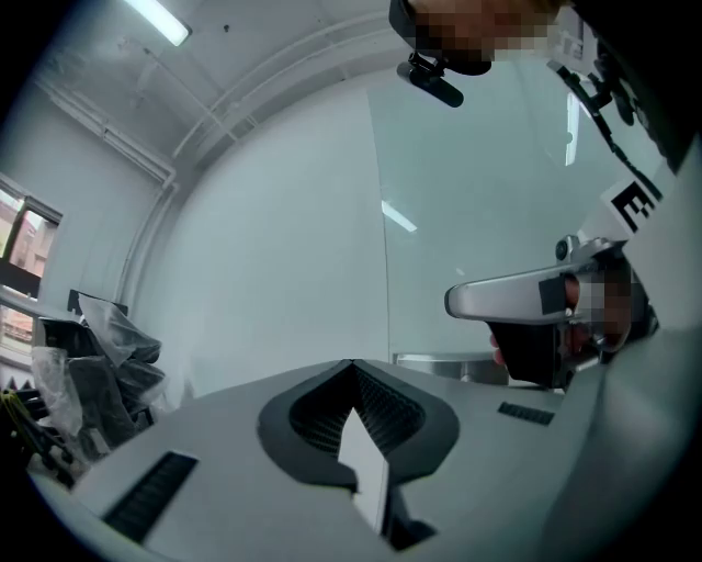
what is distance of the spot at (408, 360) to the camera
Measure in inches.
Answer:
10.0 inches, roughly.
